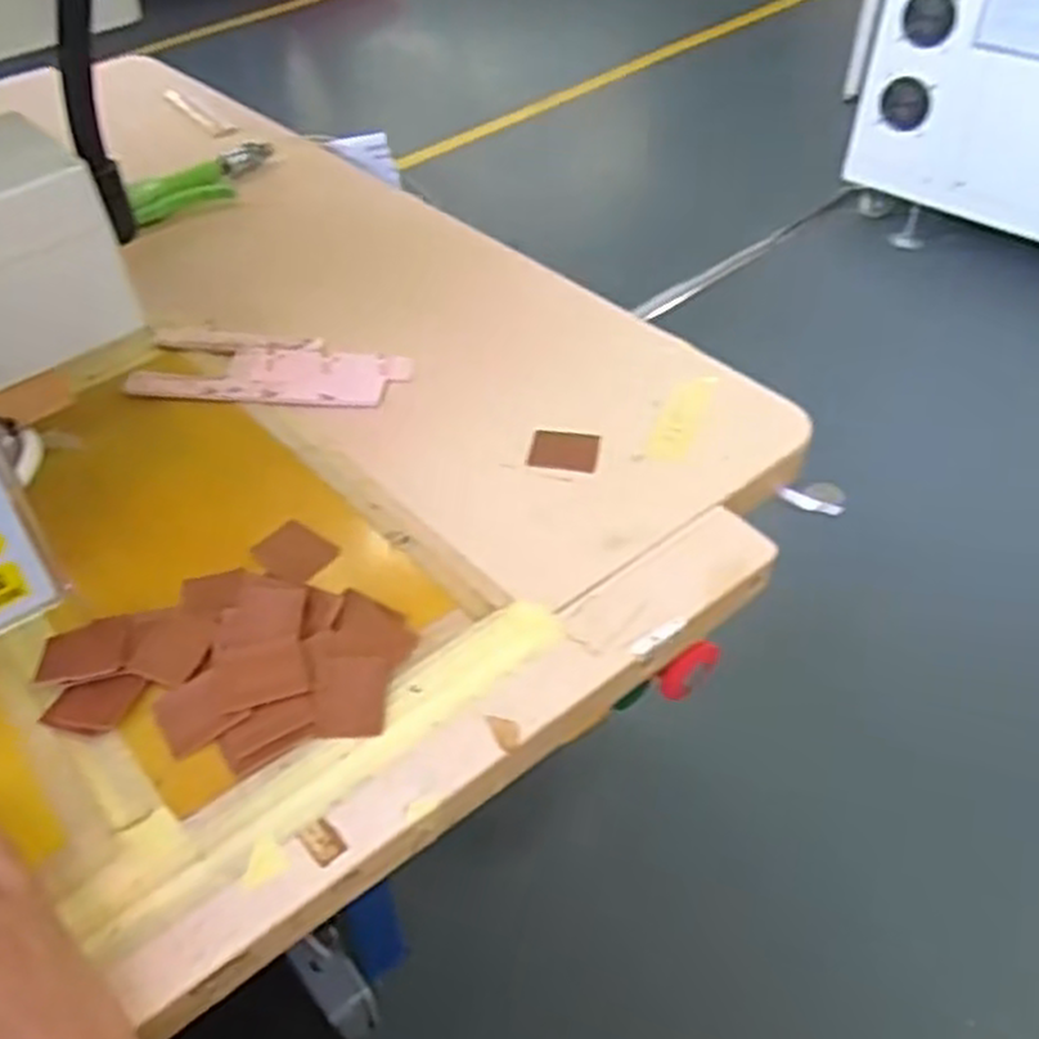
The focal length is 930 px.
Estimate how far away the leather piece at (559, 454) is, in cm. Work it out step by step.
Edges: (528, 448), (599, 456)
True span ~ 4.1 cm
Apparent span = sqrt((599 - 528)**2 + (456 - 448)**2) = 71 px
Depth = focal length * true span / apparent span = 930 * 4.1 / 71 = 53.7 cm
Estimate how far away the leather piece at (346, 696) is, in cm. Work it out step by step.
Edges: (351, 655), (351, 738)
True span ~ 3.8 cm
Apparent span = 738 - 655 = 83 px
Depth = focal length * true span / apparent span = 930 * 3.8 / 83 = 42.6 cm
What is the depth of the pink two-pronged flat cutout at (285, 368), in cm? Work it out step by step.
Edges: (129, 375), (386, 390)
True span ~ 16.9 cm
Apparent span = sqrt((386 - 129)**2 + (390 - 375)**2) = 257 px
Depth = focal length * true span / apparent span = 930 * 16.9 / 257 = 61.2 cm
